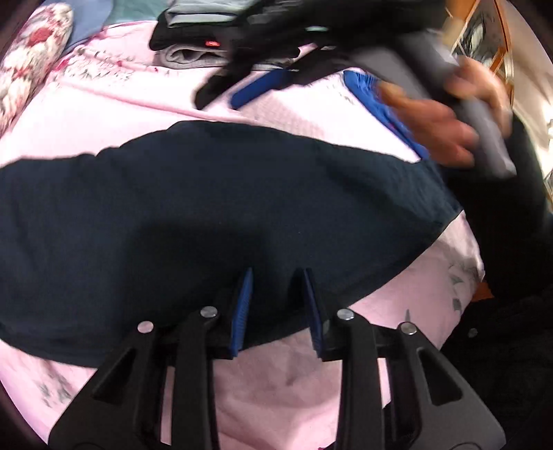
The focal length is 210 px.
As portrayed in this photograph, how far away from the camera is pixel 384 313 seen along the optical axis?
140 mm

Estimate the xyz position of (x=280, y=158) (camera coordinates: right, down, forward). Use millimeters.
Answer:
(4, -59, 197)

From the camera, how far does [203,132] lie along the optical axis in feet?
0.607

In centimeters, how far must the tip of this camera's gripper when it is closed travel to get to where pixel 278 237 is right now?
3.1

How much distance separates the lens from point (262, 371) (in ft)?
0.322

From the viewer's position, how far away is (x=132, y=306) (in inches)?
3.66

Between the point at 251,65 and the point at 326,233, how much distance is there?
0.133 meters

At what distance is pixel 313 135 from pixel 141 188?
0.729ft

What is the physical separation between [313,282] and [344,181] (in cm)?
13.7

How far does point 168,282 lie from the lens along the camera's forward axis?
0.357ft

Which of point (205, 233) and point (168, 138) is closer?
point (205, 233)

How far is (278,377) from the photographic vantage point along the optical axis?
97 millimetres

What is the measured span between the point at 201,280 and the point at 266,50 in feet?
0.454

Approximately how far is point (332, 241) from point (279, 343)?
0.089 m

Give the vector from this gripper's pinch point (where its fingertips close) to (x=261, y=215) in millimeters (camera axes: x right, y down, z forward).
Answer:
(-11, -38, 26)

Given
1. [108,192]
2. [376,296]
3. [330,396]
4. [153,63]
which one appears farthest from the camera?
[153,63]

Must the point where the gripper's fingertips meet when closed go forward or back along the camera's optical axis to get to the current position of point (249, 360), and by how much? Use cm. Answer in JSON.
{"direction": "back", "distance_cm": 3.0}

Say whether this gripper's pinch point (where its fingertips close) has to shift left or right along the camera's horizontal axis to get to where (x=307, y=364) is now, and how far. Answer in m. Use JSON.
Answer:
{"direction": "right", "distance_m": 0.019}

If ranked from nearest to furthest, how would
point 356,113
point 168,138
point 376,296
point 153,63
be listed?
point 376,296, point 168,138, point 153,63, point 356,113

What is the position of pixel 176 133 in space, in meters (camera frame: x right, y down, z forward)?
(-0.095, -0.082, 0.174)

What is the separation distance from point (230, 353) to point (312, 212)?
0.432 ft

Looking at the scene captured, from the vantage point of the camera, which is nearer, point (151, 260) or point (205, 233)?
point (151, 260)

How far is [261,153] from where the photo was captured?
0.193 metres

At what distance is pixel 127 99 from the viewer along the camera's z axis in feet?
0.643

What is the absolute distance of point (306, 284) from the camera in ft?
0.361

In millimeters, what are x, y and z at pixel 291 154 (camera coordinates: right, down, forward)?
(15, -66, 205)

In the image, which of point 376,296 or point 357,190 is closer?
point 376,296
